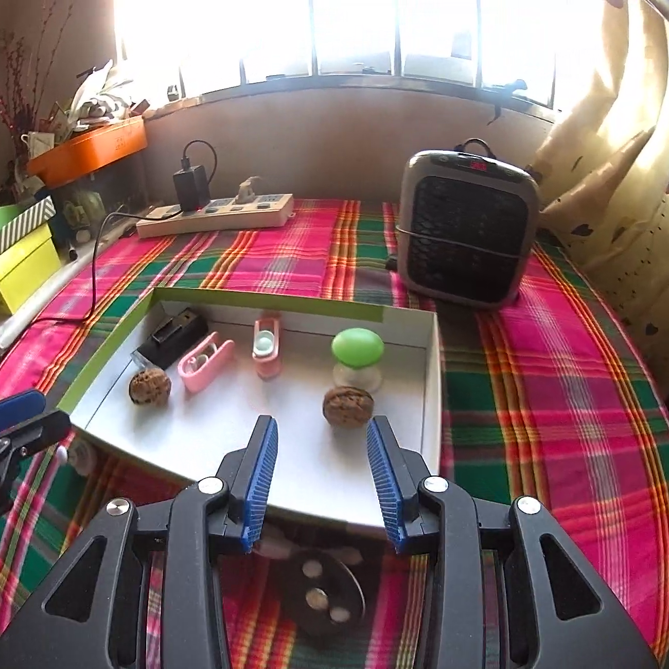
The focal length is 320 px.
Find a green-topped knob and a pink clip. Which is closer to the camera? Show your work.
Green-topped knob: pixel (357, 347), depth ~ 19.5 cm
Pink clip: pixel (206, 361), depth ~ 22.2 cm
Compare the depths: 19.5 < 22.2
Answer: green-topped knob
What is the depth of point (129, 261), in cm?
38.2
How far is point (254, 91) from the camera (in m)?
0.427
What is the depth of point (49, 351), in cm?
25.7
